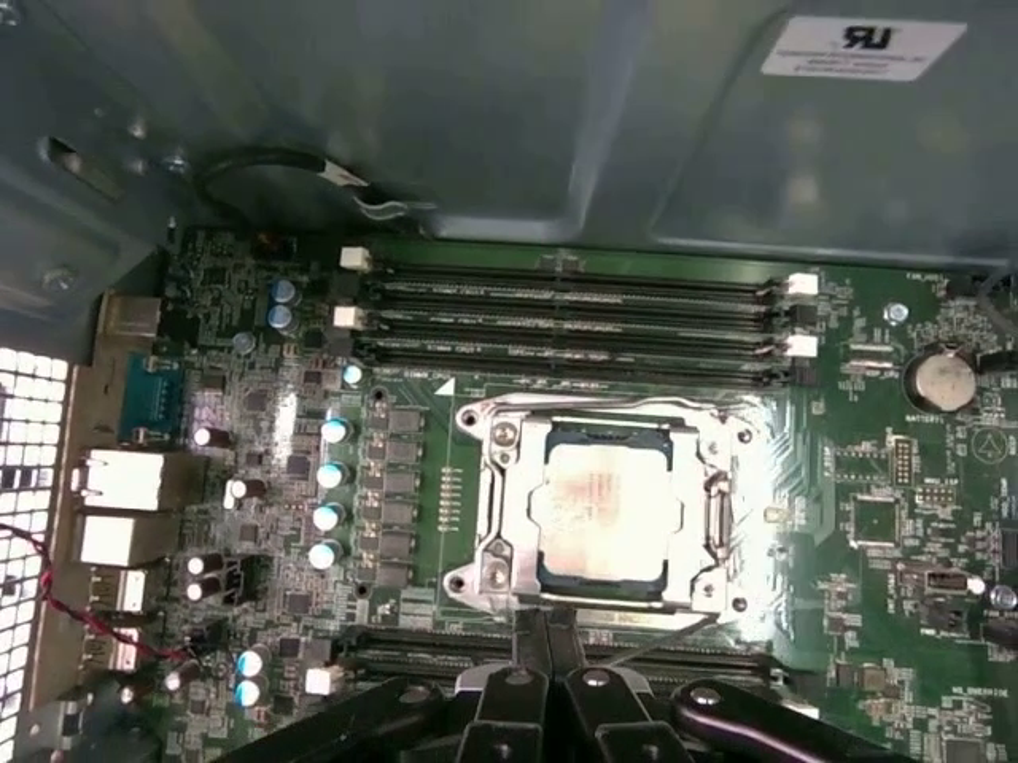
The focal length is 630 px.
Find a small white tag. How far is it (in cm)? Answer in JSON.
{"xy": [818, 46], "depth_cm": 11.6}
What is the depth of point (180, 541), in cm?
21.7
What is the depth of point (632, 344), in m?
0.220
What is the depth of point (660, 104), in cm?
13.9
